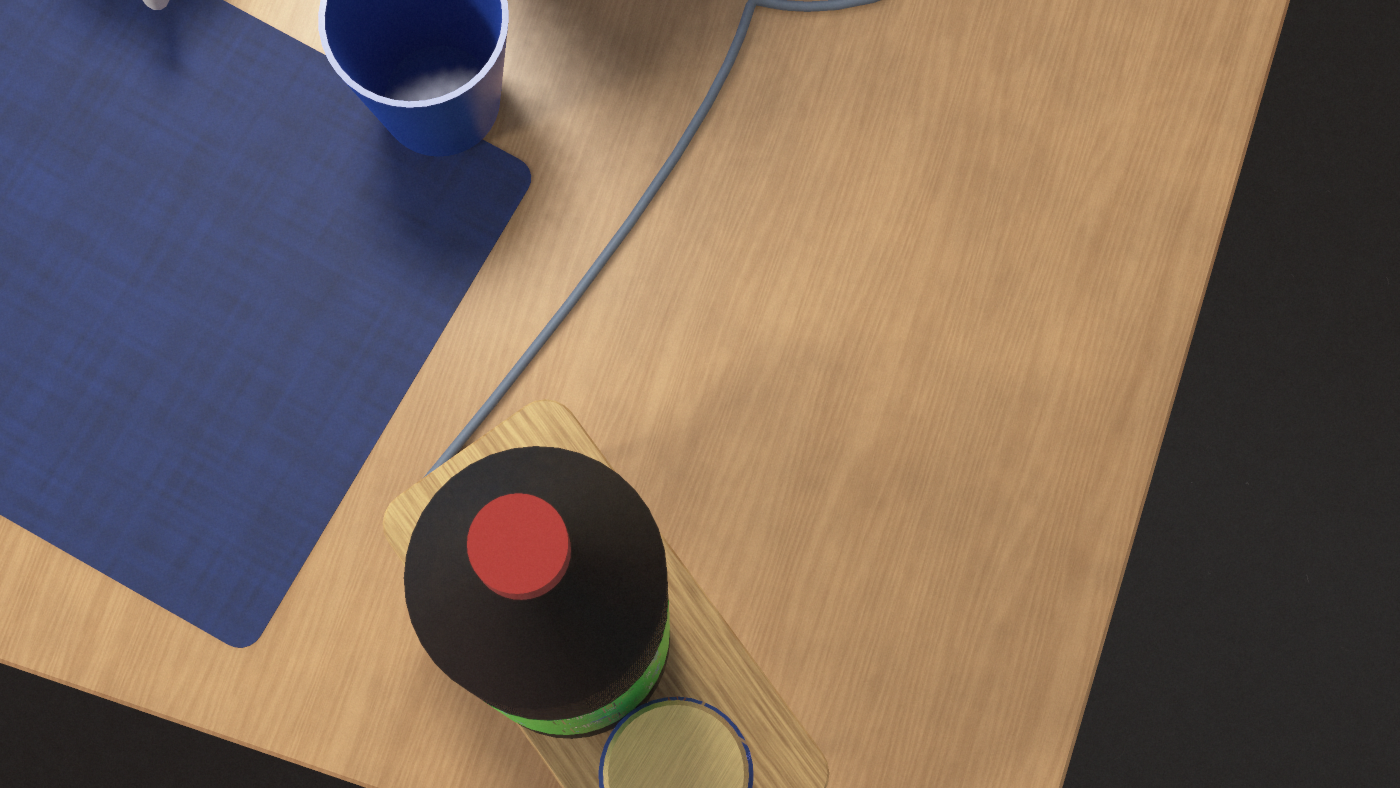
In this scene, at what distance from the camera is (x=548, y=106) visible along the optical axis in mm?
1055

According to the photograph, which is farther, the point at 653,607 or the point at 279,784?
the point at 279,784

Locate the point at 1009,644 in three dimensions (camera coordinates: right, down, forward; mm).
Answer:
(152, 123, 1000)

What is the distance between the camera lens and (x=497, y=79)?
981 millimetres

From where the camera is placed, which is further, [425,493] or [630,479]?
[630,479]

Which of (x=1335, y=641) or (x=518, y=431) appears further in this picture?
(x=1335, y=641)

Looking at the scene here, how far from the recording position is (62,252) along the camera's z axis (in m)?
1.035

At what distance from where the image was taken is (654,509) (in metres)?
1.012

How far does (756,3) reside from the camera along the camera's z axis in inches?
41.89

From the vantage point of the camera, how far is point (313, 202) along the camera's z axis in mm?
1042

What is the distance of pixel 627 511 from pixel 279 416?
394 mm

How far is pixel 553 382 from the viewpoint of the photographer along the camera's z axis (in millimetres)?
1025

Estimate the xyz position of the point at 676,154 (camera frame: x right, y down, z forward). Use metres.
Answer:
(-0.012, -0.123, 1.045)

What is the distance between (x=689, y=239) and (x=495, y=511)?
0.452m

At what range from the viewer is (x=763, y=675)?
0.907 meters

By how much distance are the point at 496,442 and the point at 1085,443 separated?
300 millimetres

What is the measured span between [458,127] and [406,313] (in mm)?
100
